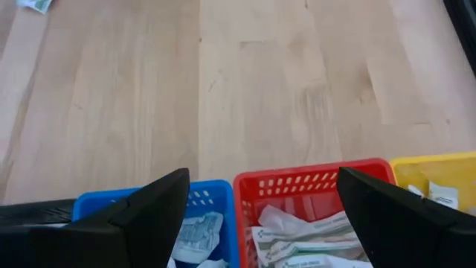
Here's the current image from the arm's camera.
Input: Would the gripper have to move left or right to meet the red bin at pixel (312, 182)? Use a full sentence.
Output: Compared with the jaws, the red bin at pixel (312, 182) is off to the right.
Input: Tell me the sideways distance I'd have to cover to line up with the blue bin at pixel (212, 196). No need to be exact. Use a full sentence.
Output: To line the gripper up with the blue bin at pixel (212, 196), it needs to move 3 cm to the left.
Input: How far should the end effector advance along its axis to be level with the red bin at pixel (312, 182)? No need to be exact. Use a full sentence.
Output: For the fingertips to be even with the red bin at pixel (312, 182), the arm must advance 7 cm.
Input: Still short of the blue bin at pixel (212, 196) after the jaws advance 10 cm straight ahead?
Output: Nope.
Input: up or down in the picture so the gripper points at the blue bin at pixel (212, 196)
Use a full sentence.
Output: In the camera picture, the jaws need to travel toward the blue bin at pixel (212, 196) by going down.
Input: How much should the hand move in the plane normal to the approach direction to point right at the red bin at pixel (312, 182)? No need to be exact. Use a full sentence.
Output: To center the red bin at pixel (312, 182) on the tool axis, the gripper moves 5 cm to the right and 5 cm down.
